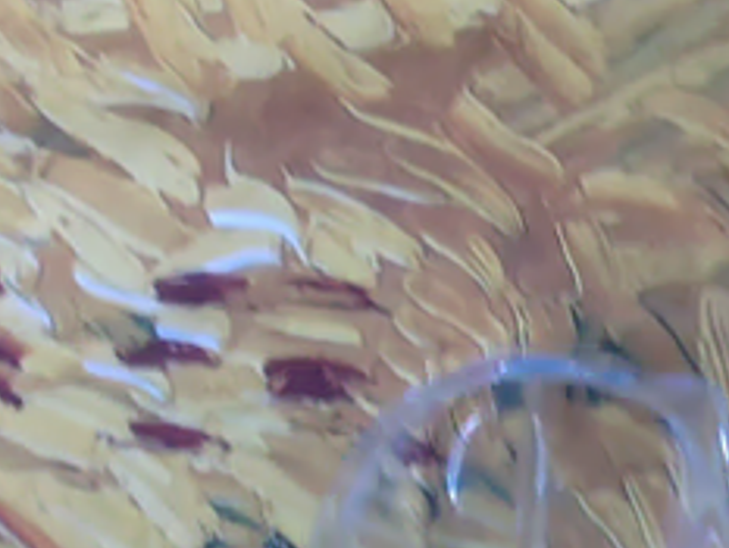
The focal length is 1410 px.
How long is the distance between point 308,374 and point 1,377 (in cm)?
8.3

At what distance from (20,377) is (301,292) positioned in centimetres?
8.0

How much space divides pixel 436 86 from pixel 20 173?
113 millimetres

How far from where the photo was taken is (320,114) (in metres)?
0.378

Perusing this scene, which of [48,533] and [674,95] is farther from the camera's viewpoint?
[48,533]

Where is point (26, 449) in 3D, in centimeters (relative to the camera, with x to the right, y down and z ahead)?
(-9.0, 4.7, 39.3)

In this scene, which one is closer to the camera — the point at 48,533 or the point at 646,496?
the point at 646,496

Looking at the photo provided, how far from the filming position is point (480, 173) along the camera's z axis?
37.1 cm

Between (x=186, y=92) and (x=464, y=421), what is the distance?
113 millimetres

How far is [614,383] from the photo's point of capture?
366 mm

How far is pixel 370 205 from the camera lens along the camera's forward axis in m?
0.376

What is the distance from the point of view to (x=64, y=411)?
391 mm

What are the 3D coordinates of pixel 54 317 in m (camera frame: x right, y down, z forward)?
(-0.082, 0.012, 0.391)

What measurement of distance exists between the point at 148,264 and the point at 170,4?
2.68 inches

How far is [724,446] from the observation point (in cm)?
36.2

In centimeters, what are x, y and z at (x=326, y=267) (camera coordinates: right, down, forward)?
(-1.0, -0.2, 37.8)

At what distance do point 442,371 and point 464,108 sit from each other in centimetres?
6.9

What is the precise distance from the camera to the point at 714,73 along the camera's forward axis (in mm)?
360

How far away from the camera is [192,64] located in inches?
15.04

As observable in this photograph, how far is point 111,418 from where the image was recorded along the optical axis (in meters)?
0.389

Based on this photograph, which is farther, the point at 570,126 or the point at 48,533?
the point at 48,533
